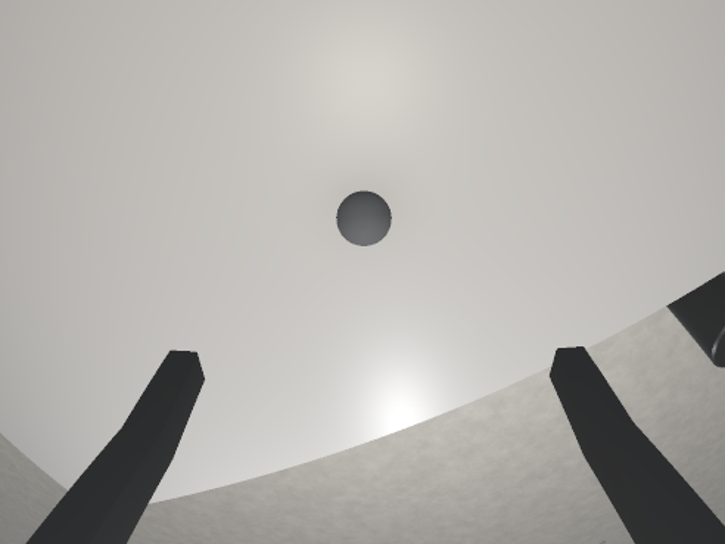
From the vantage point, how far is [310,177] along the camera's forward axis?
1.085 feet

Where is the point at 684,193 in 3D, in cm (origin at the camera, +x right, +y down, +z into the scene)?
(28.5, -6.7, 32.8)

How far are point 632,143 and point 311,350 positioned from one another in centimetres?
33.2

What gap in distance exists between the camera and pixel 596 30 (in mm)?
266

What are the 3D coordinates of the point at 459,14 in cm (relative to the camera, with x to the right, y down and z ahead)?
(6.4, -17.4, 26.8)

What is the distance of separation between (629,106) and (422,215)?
0.619ft

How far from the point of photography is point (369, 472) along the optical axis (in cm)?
148.6

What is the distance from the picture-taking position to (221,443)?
493 mm

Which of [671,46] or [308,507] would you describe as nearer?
[671,46]

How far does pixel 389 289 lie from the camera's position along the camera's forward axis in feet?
1.247

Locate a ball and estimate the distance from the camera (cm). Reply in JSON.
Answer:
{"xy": [364, 218], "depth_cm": 30.6}

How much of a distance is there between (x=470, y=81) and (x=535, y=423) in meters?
1.337

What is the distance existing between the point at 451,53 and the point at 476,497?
5.605ft

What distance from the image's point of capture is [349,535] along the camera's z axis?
5.745 feet

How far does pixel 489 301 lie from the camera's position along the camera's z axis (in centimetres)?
38.6

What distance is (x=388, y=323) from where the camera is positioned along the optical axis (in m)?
0.398
